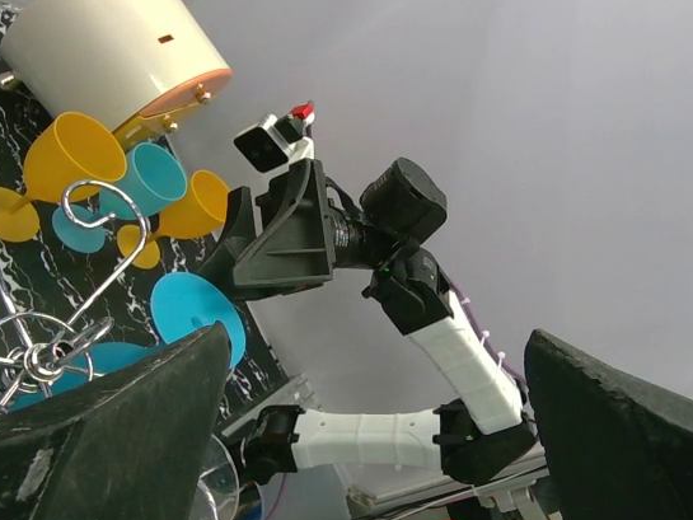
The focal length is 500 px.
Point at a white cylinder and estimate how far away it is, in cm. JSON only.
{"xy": [107, 46], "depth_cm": 59.4}
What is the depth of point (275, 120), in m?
0.43
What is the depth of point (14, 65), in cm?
63.4
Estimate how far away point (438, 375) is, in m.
0.90
